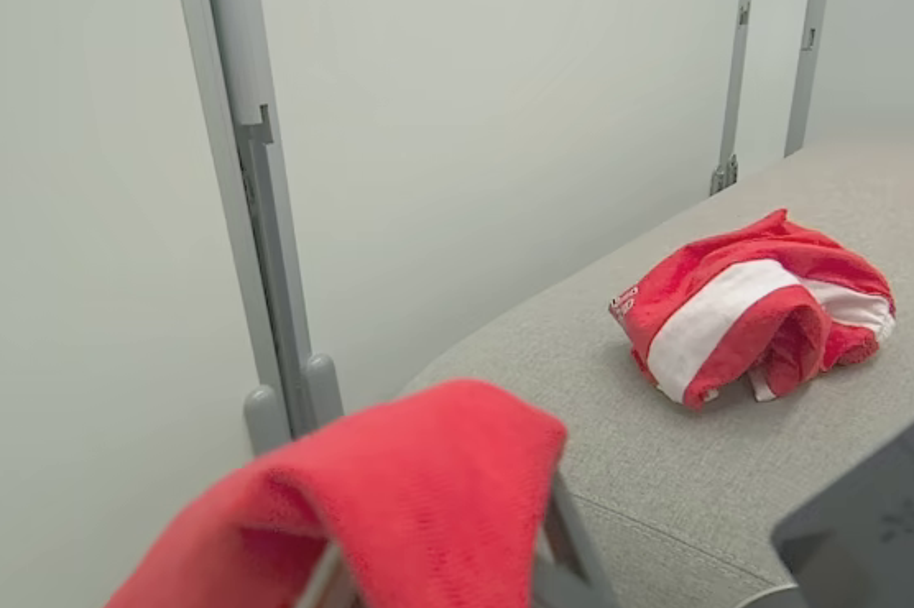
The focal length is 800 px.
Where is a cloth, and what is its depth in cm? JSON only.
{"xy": [763, 303], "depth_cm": 46.2}
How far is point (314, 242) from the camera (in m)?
0.805
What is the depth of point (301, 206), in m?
0.779
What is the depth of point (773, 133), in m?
1.477
